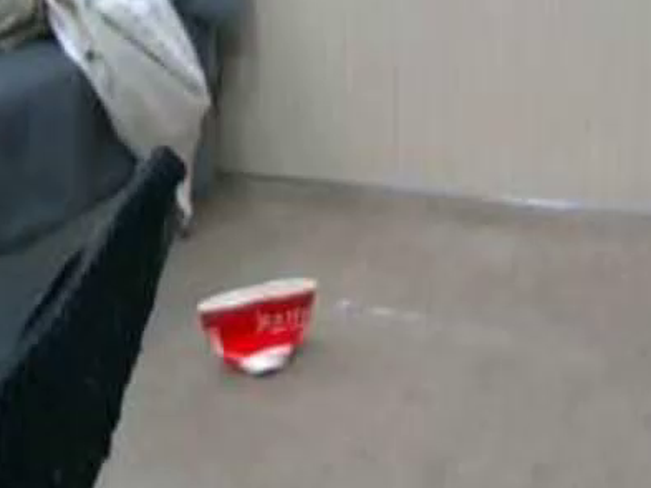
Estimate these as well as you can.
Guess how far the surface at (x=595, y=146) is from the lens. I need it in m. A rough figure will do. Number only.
1.5

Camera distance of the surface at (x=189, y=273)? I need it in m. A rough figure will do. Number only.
1.4

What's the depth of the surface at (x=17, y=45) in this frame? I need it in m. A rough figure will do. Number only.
1.4

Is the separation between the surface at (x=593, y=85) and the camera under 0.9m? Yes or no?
No

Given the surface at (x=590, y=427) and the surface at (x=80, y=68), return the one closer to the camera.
surface at (x=590, y=427)

